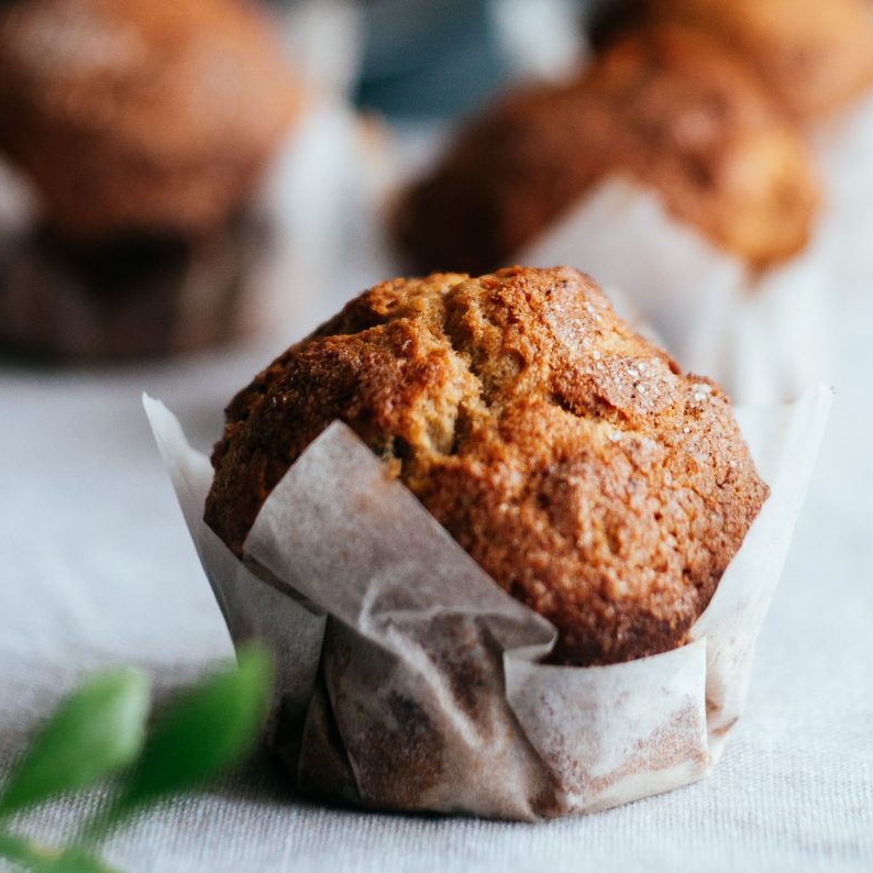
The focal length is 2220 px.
### In this image, which is closer: the parchment paper wrapper at x=470, y=647 or the surface at x=137, y=449?
parchment paper wrapper at x=470, y=647

### How far is the blurred muffin in background at x=632, y=136 from me, looking through this camera, in centimeters? Digits only.
43.3

### i need the depth for the golden brown muffin at x=518, y=445
Answer in centimeters. Digits only.
27.7

### So how far away from us is the surface at x=236, y=505 in this picture, in centimeters? Digits only.
28.3

### Does the camera see the surface at x=61, y=99 from a shorter distance than the surface at x=715, y=626?
no

